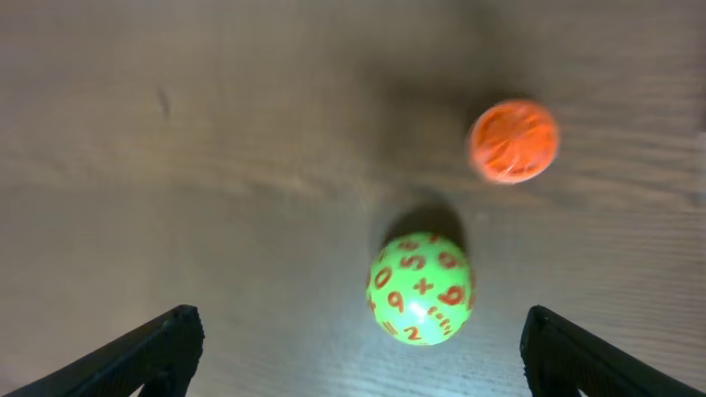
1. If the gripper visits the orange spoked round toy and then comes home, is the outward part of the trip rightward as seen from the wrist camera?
Yes
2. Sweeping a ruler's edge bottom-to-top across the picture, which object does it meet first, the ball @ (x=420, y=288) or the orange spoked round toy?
The ball
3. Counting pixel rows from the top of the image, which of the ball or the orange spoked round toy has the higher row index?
The ball
